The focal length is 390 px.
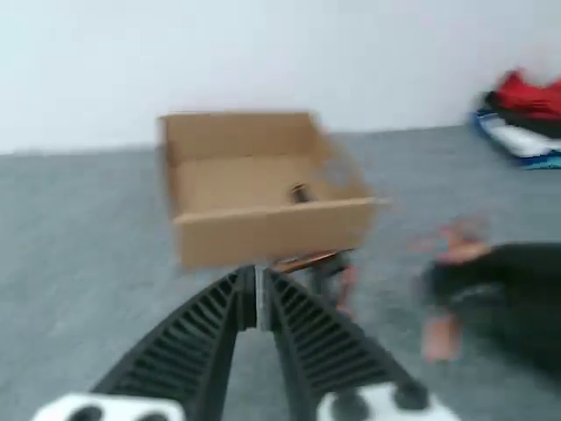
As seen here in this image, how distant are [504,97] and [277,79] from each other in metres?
0.40

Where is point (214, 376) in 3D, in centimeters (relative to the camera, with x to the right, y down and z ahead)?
(-1.5, 3.8, 9.0)

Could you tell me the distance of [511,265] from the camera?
0.17 meters

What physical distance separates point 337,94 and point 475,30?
0.758ft

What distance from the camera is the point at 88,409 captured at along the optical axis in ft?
0.24

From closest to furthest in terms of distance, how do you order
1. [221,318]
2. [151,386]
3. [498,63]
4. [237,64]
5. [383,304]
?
[151,386]
[221,318]
[383,304]
[237,64]
[498,63]

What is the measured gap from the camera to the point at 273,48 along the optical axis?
0.51m

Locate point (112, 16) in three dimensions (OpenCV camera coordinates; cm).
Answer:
(-17.8, -20.7, 42.3)

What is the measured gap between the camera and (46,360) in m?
0.29

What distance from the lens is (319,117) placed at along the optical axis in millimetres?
598

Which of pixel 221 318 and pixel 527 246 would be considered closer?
pixel 221 318

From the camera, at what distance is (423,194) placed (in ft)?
1.70

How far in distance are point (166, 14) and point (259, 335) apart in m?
0.36

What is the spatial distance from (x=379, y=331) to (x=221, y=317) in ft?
0.89

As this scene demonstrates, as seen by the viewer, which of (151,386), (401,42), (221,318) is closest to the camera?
(151,386)

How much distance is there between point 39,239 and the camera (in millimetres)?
379

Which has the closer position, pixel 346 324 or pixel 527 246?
pixel 346 324

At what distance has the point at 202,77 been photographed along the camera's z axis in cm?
49.9

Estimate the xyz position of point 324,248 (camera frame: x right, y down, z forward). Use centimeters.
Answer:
(4.6, 3.9, 40.3)

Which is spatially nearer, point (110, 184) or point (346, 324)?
point (346, 324)

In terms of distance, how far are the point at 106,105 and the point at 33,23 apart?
110 mm

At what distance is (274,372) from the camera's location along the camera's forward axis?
12.05 inches

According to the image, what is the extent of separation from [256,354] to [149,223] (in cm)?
18.4
